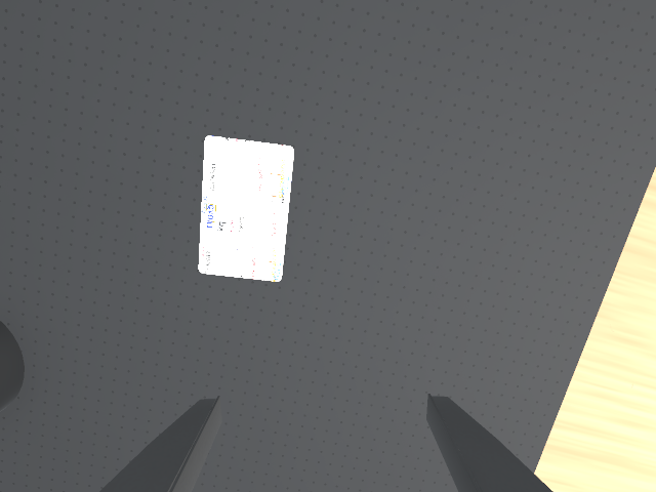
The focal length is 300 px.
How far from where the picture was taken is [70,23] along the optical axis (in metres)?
0.171

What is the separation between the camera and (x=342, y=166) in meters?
0.188

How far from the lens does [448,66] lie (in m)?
0.179

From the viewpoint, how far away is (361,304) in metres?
0.204

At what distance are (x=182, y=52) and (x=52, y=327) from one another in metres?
0.195

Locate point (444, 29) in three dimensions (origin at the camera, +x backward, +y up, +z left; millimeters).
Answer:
(-175, 125, -67)

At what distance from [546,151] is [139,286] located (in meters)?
0.273

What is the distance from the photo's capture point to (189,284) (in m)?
0.199

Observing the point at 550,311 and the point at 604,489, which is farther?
the point at 604,489

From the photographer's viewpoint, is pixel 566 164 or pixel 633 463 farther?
pixel 633 463

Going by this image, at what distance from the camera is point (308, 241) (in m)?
0.195

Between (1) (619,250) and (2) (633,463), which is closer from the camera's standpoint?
(1) (619,250)

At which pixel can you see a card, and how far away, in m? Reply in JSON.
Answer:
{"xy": [244, 208], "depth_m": 0.190}

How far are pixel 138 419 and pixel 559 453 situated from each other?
1.021 ft

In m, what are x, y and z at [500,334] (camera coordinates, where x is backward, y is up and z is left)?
(-0.209, -0.061, -0.119)

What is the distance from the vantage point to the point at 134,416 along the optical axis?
0.215 meters

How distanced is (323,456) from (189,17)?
29.8 centimetres

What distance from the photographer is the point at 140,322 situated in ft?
0.665
